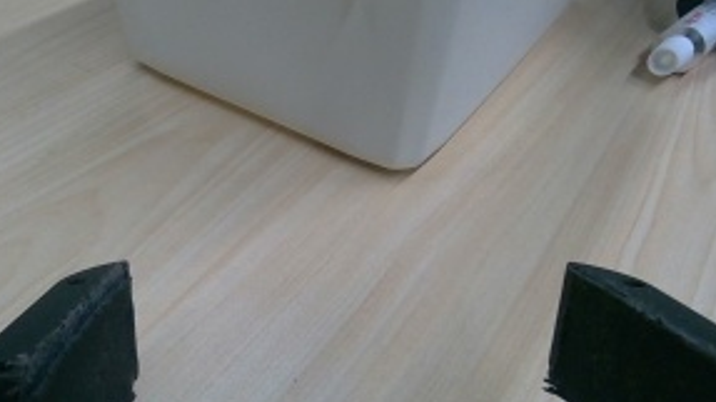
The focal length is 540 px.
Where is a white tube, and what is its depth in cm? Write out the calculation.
Pixel: (702, 28)
Edge pixels: (686, 15), (715, 46)
Span in the image = sqrt((715 - 686)^2 + (46 - 15)^2) = 42 px
True span: about 2.0 cm
Distance from the camera = focal length * true span / span in the image = 540 * 2.0 / 42 = 25.7 cm
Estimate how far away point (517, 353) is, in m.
0.171
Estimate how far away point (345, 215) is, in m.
0.209
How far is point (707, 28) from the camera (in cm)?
25.9
